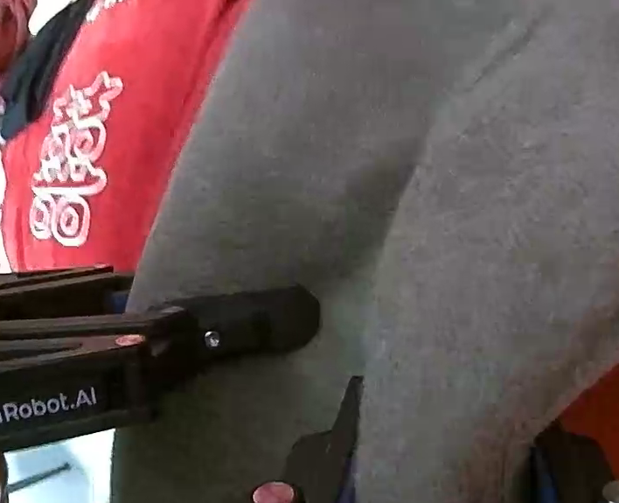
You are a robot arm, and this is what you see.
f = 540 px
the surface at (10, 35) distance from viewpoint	62.6cm.
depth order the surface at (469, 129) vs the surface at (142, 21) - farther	The surface at (142, 21).
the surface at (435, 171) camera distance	11.8cm.
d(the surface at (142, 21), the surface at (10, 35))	30.9cm.
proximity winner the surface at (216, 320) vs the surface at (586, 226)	The surface at (586, 226).
